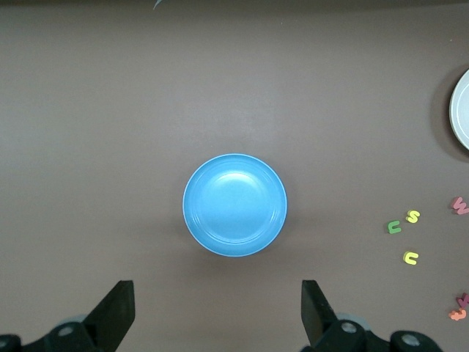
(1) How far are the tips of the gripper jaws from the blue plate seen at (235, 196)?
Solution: roughly 15.5 inches
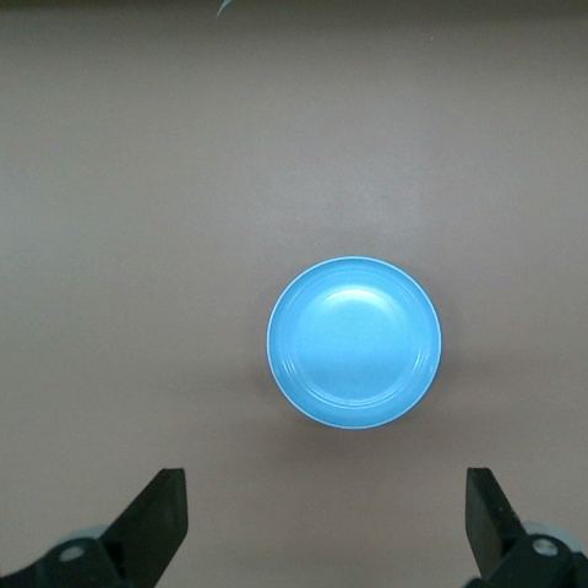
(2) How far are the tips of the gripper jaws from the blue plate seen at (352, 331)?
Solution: roughly 15.4 inches
